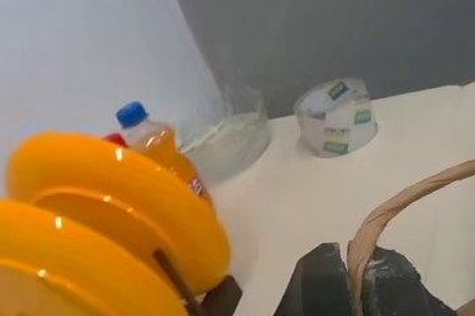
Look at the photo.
| the tape roll at <333, 115> real width | 8.7 cm |
